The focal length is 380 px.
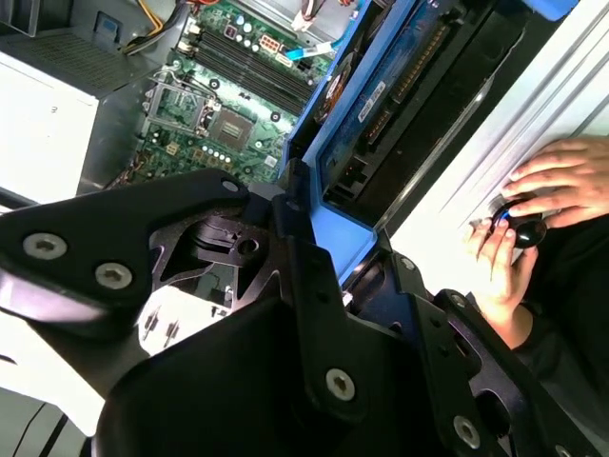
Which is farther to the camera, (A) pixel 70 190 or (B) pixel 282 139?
(B) pixel 282 139

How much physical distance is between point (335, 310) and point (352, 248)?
63mm

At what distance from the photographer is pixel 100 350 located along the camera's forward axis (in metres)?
0.065

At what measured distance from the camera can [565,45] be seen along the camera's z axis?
408mm

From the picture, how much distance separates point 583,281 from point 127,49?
802 mm

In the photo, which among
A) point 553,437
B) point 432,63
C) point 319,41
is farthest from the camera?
point 319,41

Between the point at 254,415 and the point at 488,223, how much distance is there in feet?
1.670

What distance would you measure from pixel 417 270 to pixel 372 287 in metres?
0.016

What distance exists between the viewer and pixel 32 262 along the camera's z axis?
0.203ft

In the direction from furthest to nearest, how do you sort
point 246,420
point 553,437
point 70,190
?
point 70,190 > point 553,437 > point 246,420

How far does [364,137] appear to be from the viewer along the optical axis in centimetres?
13.4

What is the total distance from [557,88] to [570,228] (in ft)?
1.272

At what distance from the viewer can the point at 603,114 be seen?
0.447 meters

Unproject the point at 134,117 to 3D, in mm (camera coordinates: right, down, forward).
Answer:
(-176, -114, 391)

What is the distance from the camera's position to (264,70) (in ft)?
1.309

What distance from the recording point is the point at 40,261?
0.063 meters

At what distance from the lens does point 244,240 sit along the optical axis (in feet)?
0.363

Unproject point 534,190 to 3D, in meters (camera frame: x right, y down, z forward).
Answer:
(0.296, -0.046, 0.479)

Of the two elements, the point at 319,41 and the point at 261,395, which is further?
the point at 319,41

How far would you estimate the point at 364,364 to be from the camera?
0.262ft

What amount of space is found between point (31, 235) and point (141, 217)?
21 millimetres

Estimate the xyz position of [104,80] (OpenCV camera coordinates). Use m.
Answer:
(-0.166, -0.122, 0.311)

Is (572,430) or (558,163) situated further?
(558,163)
